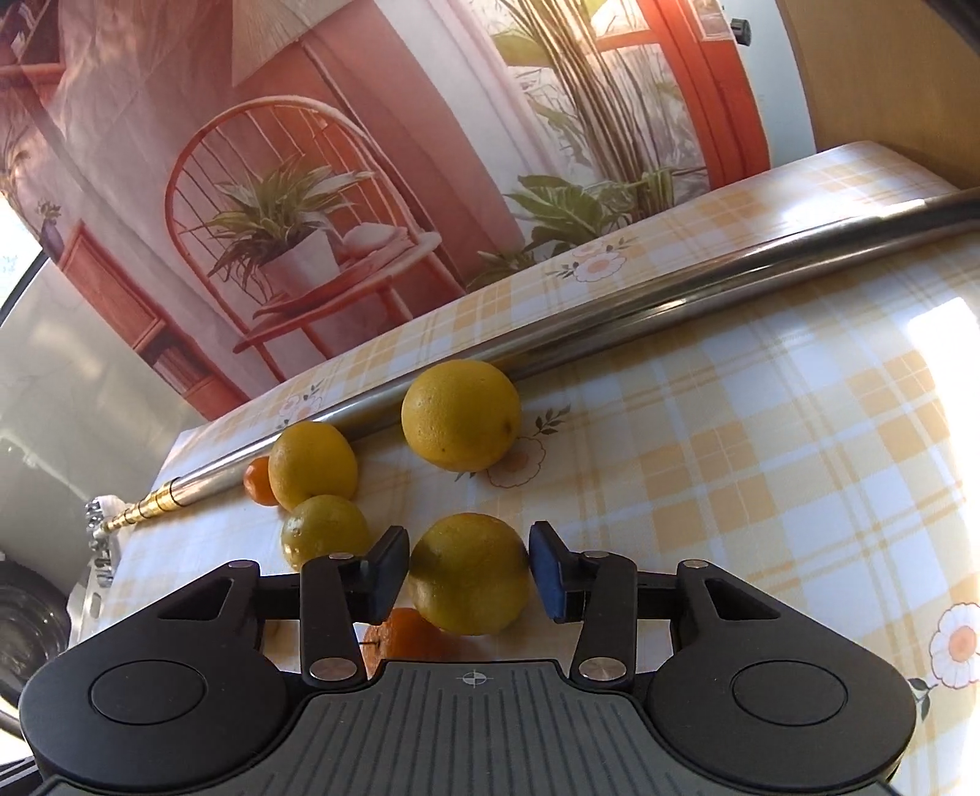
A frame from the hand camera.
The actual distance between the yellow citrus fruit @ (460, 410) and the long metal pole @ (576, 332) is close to 7.7 cm.
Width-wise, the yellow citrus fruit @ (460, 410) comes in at 5.8 cm.
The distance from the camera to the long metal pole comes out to 22.9 cm.
